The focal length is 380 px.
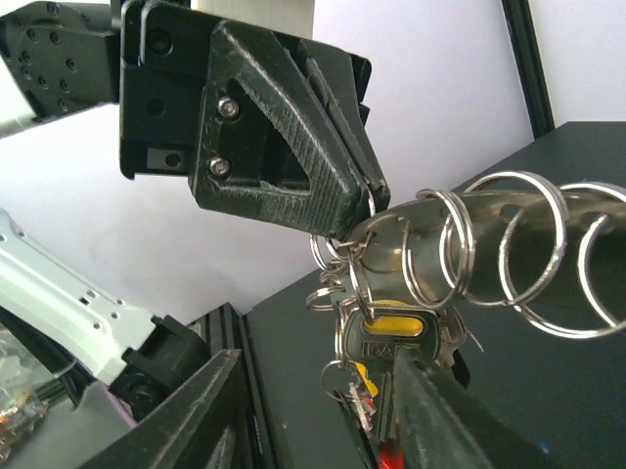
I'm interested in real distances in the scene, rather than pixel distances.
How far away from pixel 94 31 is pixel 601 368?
425 mm

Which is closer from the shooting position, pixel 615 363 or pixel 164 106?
pixel 164 106

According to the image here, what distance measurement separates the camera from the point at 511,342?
1.198 feet

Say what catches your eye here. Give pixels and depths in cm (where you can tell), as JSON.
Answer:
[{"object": "hanging keys", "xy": [391, 337], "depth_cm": 10.1}, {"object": "keyring", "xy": [465, 244]}]

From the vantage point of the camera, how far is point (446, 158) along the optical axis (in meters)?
0.752

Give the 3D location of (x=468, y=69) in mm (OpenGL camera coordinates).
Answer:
(298, 311, -711)

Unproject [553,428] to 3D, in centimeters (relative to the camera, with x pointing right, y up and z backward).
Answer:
(18.4, -14.5, -28.5)

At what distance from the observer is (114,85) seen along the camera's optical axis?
0.670 ft

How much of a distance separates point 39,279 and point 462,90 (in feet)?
2.378

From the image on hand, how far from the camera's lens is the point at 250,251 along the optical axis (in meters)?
0.709

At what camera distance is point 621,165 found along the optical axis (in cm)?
53.2

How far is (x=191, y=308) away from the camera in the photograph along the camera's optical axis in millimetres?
712

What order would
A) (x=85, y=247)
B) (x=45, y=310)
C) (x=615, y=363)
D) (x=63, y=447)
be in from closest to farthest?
(x=615, y=363)
(x=45, y=310)
(x=63, y=447)
(x=85, y=247)

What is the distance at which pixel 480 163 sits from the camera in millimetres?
774

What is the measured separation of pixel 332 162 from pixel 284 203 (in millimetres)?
23

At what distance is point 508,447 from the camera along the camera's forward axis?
5.5 cm

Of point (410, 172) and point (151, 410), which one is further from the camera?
point (410, 172)

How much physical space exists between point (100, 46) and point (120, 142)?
0.089 meters
